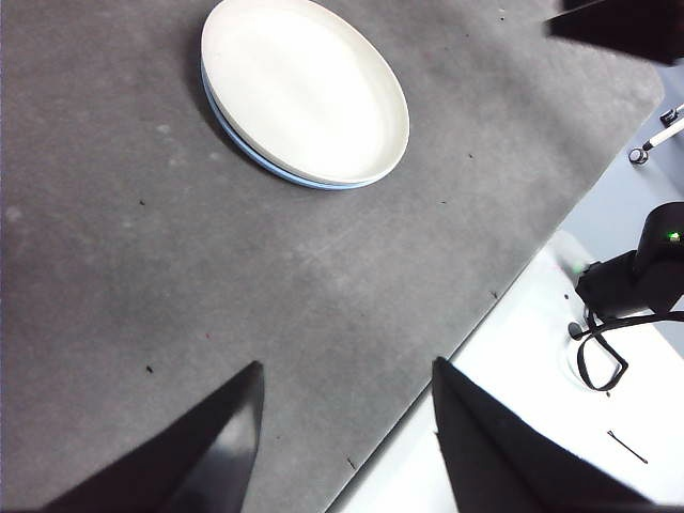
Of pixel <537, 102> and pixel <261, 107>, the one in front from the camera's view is pixel <261, 107>.
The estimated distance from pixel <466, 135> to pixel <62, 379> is 17.8 inches.
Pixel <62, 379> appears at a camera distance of 11.7 inches.
